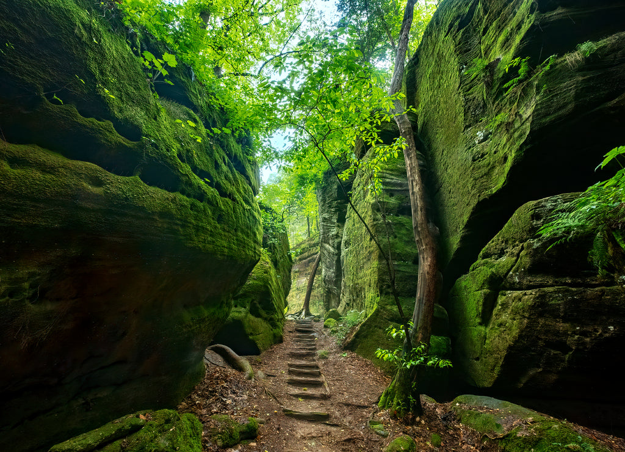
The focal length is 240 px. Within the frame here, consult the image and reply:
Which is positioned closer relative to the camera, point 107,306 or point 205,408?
point 107,306

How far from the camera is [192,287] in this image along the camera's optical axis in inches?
191

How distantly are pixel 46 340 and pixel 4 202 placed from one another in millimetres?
1775

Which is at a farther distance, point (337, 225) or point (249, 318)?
point (337, 225)

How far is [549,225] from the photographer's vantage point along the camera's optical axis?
180 inches

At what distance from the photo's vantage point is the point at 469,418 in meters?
5.00

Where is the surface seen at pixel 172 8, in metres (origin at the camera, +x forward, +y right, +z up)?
(4.55, -2.68, 4.15)

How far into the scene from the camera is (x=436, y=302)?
7719 mm

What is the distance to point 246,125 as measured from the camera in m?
6.55

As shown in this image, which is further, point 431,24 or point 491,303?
point 431,24

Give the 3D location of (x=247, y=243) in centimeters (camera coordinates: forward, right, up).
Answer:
(614, -168, -45)

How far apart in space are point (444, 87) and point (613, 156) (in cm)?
817

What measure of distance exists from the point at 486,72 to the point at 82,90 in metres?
9.61

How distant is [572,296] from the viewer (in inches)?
179

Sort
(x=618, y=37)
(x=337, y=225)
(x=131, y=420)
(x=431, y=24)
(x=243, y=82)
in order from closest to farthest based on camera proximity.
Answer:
(x=131, y=420) → (x=618, y=37) → (x=243, y=82) → (x=431, y=24) → (x=337, y=225)

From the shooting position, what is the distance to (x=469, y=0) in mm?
8500

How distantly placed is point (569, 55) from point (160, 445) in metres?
10.3

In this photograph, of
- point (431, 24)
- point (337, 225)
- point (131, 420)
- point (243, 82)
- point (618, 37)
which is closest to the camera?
point (131, 420)

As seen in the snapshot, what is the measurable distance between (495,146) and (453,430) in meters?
7.08

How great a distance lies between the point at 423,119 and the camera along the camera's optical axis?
10.7 m

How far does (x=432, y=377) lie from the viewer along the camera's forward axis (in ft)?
21.5

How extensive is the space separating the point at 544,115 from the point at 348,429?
8.19 metres

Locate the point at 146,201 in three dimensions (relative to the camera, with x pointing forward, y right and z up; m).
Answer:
(3.57, -2.49, 0.36)
